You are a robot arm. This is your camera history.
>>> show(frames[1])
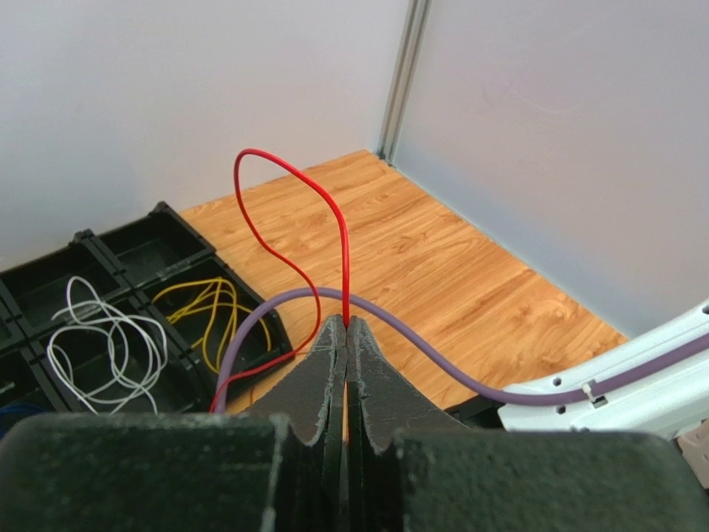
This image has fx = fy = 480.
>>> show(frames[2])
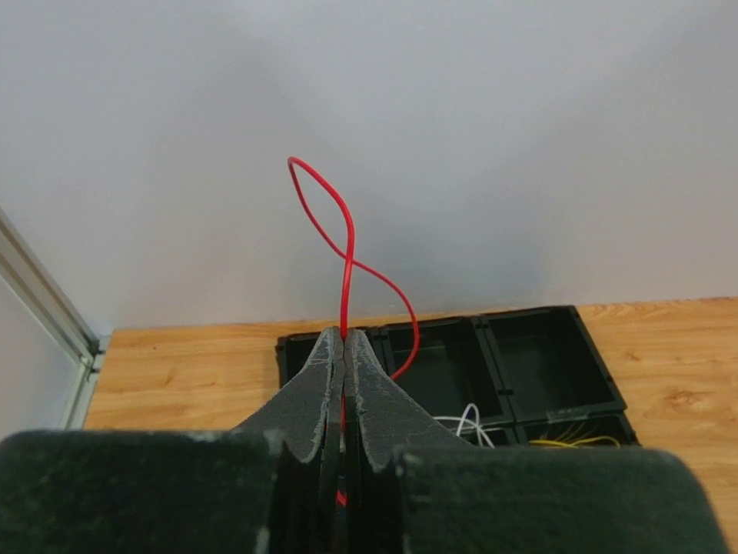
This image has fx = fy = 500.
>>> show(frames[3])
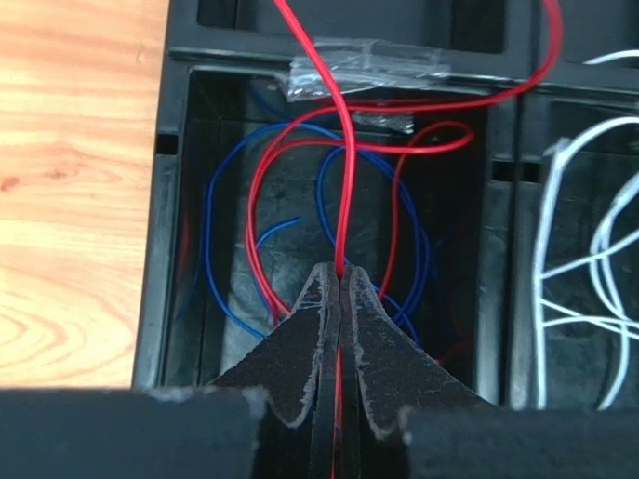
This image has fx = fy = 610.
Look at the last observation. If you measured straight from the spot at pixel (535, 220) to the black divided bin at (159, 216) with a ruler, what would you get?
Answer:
Estimated: 12.3 cm.
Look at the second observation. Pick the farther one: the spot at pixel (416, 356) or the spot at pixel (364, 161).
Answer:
Probably the spot at pixel (416, 356).
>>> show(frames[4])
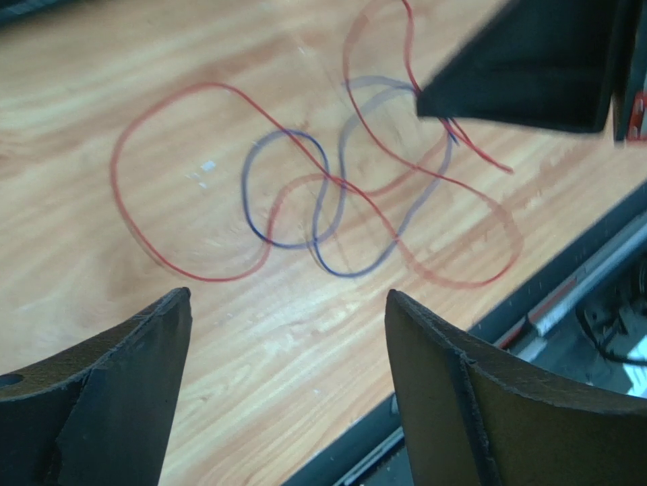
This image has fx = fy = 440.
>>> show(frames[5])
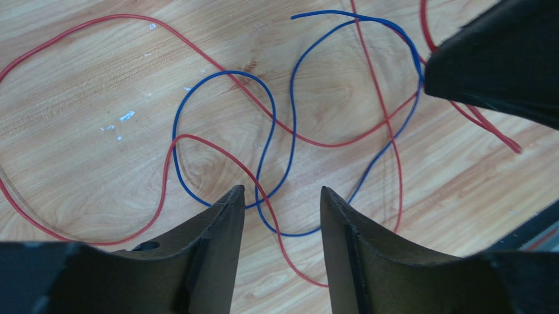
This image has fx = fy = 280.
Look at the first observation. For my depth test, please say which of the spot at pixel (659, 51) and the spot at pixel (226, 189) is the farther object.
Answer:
It's the spot at pixel (226, 189).
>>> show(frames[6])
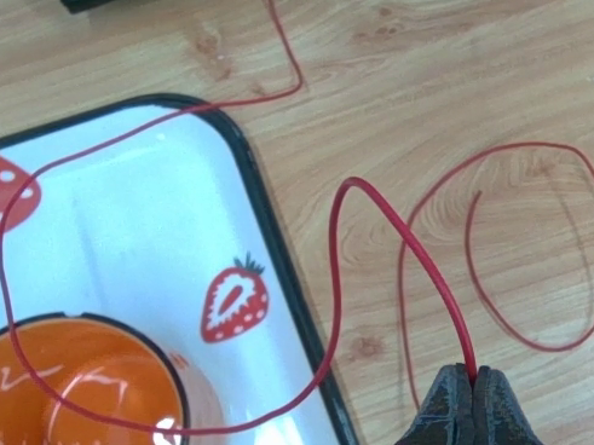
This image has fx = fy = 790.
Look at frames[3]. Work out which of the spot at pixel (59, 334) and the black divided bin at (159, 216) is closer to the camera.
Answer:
The nearer one is the black divided bin at (159, 216).
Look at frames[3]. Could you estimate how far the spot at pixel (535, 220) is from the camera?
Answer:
The depth is 19.8 cm.
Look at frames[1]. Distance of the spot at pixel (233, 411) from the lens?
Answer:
I'd say 57.8 cm.
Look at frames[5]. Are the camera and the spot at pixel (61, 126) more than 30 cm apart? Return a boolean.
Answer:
False
